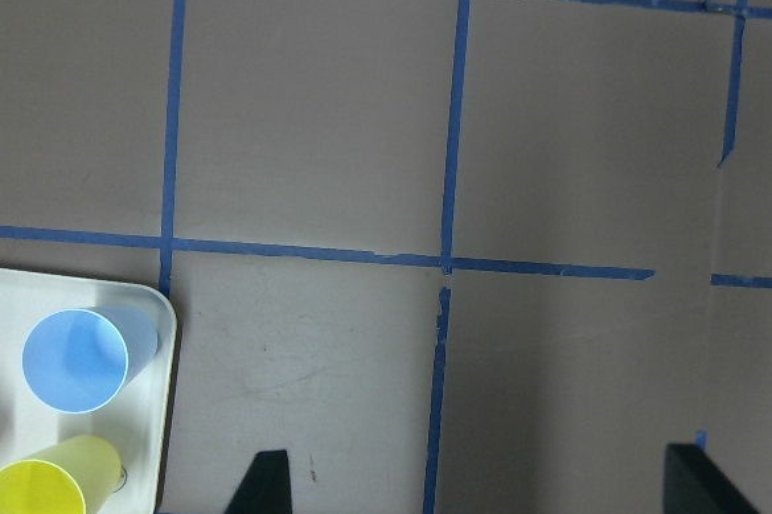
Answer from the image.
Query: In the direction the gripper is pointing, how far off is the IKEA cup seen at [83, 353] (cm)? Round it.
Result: 30 centimeters
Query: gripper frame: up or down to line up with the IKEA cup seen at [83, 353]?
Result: down
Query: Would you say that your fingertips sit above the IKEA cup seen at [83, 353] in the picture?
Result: no
